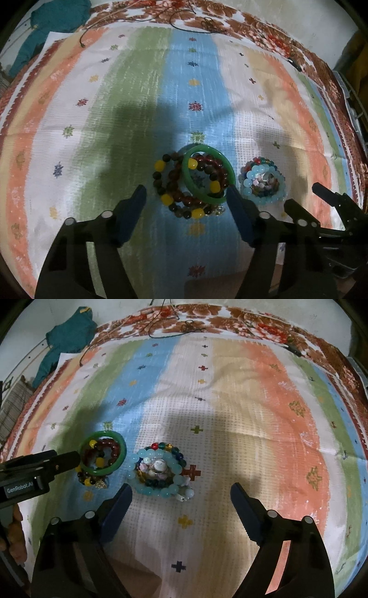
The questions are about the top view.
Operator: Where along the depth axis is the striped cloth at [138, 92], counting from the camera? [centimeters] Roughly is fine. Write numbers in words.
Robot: Twenty centimetres
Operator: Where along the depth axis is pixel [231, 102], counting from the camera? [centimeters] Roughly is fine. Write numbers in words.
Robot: Twenty-two centimetres
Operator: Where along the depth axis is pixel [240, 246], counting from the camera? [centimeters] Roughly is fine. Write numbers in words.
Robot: Fourteen centimetres
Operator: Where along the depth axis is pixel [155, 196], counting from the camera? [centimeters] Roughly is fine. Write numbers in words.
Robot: Fifteen centimetres
